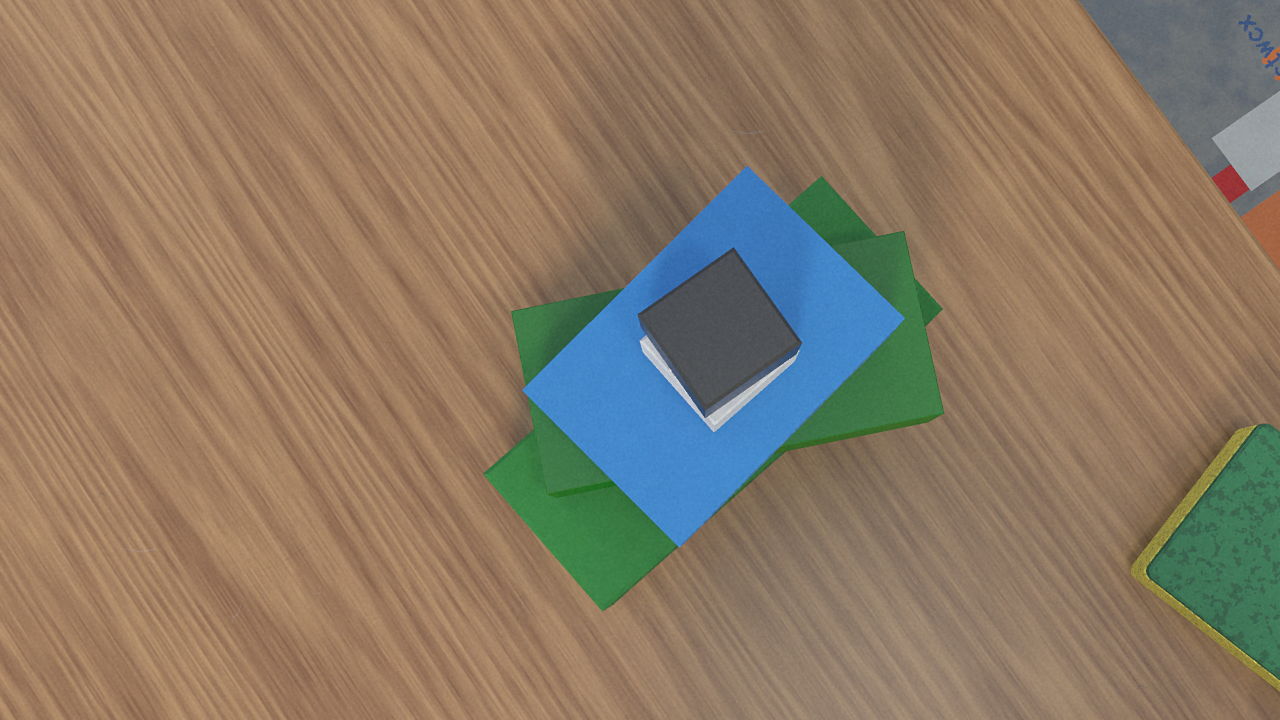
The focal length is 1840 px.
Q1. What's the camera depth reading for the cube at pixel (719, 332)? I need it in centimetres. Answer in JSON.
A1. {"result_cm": 45.3}

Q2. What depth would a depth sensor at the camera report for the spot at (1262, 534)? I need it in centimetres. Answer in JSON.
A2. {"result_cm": 63.5}

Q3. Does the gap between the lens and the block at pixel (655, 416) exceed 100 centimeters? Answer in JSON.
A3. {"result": false}

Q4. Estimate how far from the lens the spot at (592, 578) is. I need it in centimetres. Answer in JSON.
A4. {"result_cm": 59.6}

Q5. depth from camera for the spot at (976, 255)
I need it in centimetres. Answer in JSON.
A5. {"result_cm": 67.9}

